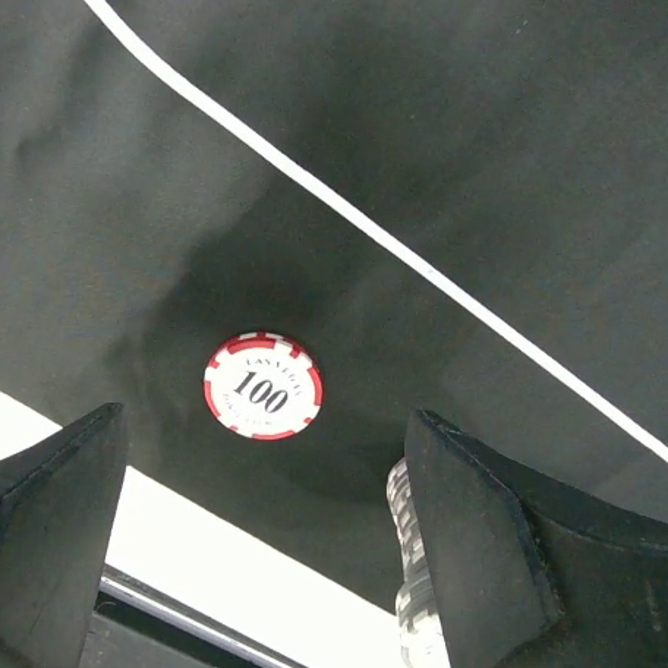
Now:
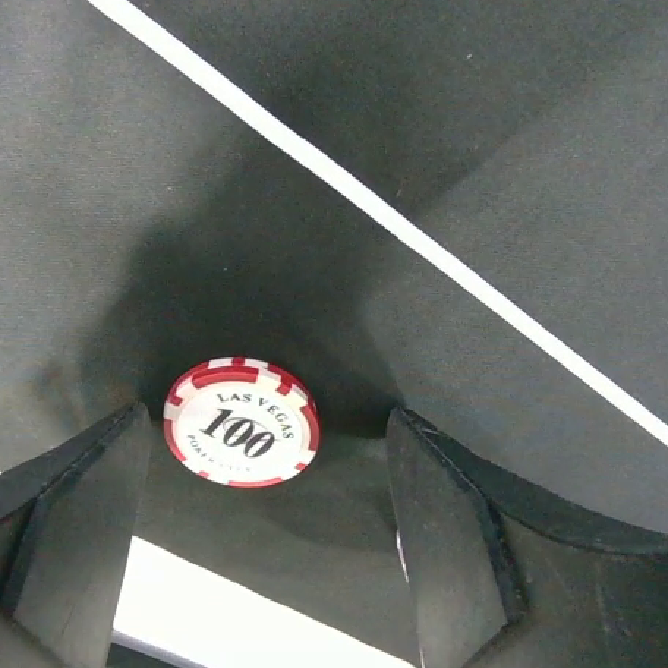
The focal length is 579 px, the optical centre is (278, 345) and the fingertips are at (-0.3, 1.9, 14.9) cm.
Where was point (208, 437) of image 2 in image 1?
[237, 395]
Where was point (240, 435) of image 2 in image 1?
[262, 393]
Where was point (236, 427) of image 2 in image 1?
[259, 386]
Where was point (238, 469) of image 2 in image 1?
[259, 423]
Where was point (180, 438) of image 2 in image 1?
[217, 396]
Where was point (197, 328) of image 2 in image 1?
[232, 311]
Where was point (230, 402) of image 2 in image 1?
[255, 365]
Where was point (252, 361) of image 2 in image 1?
[272, 334]
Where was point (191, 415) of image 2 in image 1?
[225, 376]
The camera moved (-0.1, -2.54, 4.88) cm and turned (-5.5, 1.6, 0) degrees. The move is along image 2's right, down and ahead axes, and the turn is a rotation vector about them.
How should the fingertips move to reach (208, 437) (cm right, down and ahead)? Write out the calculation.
Match in image 1: (237, 395)
Lens distortion: small
With the camera's turn undone = (237, 395) rotated by (5.5, -1.6, 0) degrees = (221, 339)
Shift in y = 339 - 437 = -98 px
Pixels from centre = 339 - 345 = -6 px
Depth = (focal length × move down - pixels from centre × move ahead) / shift = (579 × (-2.54) - (-6) × 4.88) / (-98) = (-1470.66 - (-29.28)) / (-98) = -1441.38 / (-98) = 14.7 cm
Right of the camera = (x - centre x) × depth / focal length = (208 - 278) × 14.7 / 579 = -1.8 cm
Down from the camera = (y - centre y) × depth / focal length = (437 - 345) × 14.7 / 579 = 2.3 cm
From the fingertips = (right, down, depth) - fingertips = (-1.8, 2.3, 14.7) - (-0.3, 1.9, 14.9) = (-1.5, 0.4, -0.2) cm
Between the fingers? yes
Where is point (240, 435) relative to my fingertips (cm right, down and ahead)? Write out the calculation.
Match in image 1: (262, 393)
Lens distortion: small
With the camera's turn undone = (262, 393) rotated by (5.5, -1.6, 0) degrees = (246, 337)
Shift in y = 337 - 435 = -98 px
Pixels from centre = 337 - 345 = -8 px
Depth = (focal length × move down - pixels from centre × move ahead) / shift = (579 × (-2.54) - (-8) × 4.88) / (-98) = (-1470.66 - (-39.04)) / (-98) = -1431.62 / (-98) = 14.6 cm
Right of the camera = (x - centre x) × depth / focal length = (240 - 278) × 14.6 / 579 = -1.0 cm
Down from the camera = (y - centre y) × depth / focal length = (435 - 345) × 14.6 / 579 = 2.3 cm
From the fingertips = (right, down, depth) - fingertips = (-1.0, 2.3, 14.6) - (-0.3, 1.9, 14.9) = (-0.7, 0.4, -0.3) cm
Between the fingers? yes
